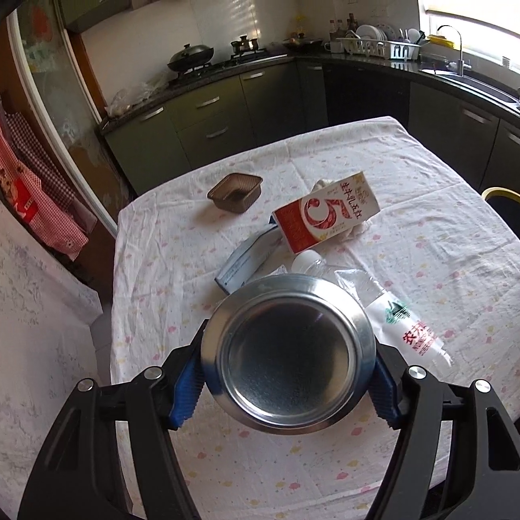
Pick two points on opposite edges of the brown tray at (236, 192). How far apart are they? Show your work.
Real size ≈ 7.3 cm
Edges: (219, 209), (253, 175)
Size in the image = √((253 − 219)² + (209 − 175)²) = 48 px
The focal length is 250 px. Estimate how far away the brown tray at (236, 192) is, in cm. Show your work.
Depth = focal length × real size ÷ size in the image = 250 × 7.3 ÷ 48 = 38.0 cm
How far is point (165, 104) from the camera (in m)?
1.065
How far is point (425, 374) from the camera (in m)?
0.067
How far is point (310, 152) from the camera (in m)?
0.422
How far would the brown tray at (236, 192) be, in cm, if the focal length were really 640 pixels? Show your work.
Depth = focal length × real size ÷ size in the image = 640 × 7.3 ÷ 48 = 97.3 cm
